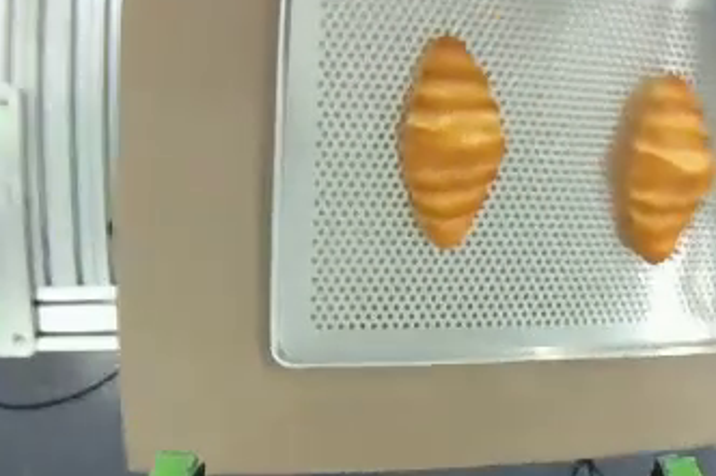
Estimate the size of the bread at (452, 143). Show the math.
Actual span ≈ 14.5 cm
Opposite edges: (452, 37), (452, 246)
Span in the image = 246 − 37 = 209 px
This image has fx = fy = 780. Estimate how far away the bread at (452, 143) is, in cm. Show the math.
Distance from the camera = focal length × actual span / span in the image = 780 × 14.5 / 209 = 54.1 cm
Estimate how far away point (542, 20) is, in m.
0.56
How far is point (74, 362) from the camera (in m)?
1.39
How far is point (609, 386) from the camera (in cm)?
63.4
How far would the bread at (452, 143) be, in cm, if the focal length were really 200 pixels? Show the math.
Distance from the camera = focal length × actual span / span in the image = 200 × 14.5 / 209 = 13.9 cm
